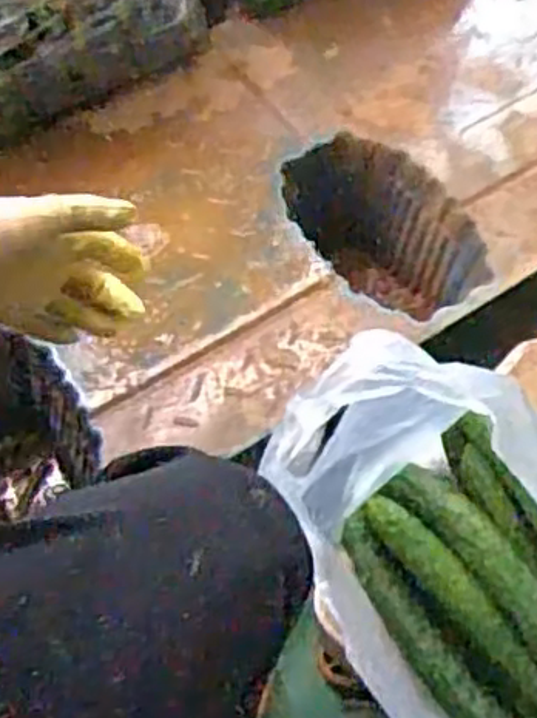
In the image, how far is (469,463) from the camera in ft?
2.401

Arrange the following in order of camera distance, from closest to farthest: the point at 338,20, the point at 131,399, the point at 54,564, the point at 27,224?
the point at 54,564
the point at 27,224
the point at 131,399
the point at 338,20

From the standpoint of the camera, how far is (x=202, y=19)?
1038 mm

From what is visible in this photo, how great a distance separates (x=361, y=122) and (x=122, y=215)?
0.460 m

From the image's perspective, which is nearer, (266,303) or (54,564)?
(54,564)

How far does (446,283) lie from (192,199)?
28.2cm

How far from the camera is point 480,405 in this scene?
1.841 feet

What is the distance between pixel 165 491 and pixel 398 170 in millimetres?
563

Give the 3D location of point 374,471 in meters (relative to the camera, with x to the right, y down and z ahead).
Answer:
(0.082, 0.086, 0.734)

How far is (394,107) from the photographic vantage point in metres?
0.969

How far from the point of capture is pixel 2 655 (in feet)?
1.593

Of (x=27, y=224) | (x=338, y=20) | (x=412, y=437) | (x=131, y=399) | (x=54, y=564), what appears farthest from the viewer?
(x=338, y=20)

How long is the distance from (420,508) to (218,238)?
1.102 ft

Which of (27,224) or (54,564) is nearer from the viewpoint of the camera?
(54,564)

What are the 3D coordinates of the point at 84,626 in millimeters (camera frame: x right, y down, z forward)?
(-96, 136, 489)

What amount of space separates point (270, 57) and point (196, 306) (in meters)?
0.353

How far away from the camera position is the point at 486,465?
726mm

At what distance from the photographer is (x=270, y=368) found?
0.817 m

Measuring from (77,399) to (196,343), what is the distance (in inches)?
4.61

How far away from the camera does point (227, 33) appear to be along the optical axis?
3.470 feet

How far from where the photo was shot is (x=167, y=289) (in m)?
0.855

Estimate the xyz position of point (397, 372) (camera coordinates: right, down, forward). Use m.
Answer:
(0.075, 0.007, 0.538)

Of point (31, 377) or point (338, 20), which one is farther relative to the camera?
point (338, 20)
